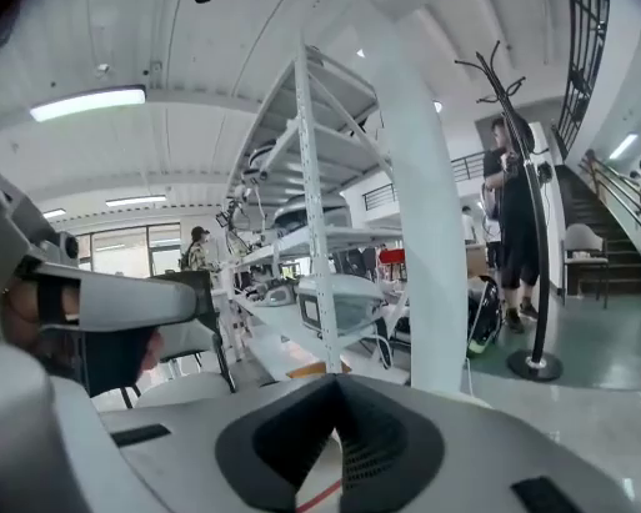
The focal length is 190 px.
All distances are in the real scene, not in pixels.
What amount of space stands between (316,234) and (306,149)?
27.6 centimetres

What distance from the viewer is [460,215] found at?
0.71 m

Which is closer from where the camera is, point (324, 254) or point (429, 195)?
point (324, 254)

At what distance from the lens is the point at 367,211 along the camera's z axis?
6.74 metres

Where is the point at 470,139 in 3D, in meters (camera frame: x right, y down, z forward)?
(4.173, -3.536, 4.061)

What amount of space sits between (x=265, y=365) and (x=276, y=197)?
1206 millimetres

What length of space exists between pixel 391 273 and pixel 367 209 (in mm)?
3793

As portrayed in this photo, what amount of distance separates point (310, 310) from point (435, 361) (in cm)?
59.4

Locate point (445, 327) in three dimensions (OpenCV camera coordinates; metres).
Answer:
(0.512, 0.287, 0.641)

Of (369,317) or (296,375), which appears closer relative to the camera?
(369,317)

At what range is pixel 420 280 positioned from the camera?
70.6 centimetres

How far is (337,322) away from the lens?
2.154 ft

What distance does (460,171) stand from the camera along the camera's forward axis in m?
4.51

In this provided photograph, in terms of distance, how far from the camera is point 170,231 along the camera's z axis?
13.386 feet

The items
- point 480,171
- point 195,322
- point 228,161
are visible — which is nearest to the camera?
point 195,322

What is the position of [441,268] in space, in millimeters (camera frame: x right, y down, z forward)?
(471, 41, 646)

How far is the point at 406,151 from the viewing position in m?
0.71

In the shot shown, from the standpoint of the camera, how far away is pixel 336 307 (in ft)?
2.19

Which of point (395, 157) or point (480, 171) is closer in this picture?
point (395, 157)

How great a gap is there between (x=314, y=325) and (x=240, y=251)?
1.01 metres

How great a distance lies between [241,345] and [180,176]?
2.90 m

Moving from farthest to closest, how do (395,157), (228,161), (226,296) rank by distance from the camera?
(228,161)
(226,296)
(395,157)

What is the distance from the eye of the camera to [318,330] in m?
0.71
